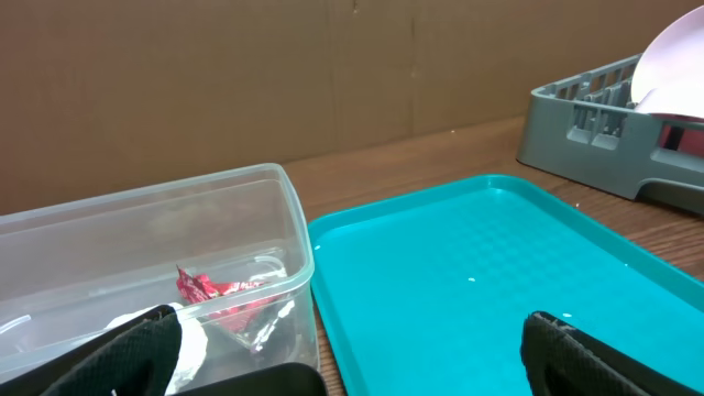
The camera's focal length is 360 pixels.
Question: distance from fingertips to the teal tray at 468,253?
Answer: 30.3 centimeters.

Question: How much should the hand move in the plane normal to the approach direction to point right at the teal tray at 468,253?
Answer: Right 12.1 centimeters, then down 14.1 centimeters.

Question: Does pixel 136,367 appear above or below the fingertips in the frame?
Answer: Below.

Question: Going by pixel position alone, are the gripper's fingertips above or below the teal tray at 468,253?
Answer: Below.

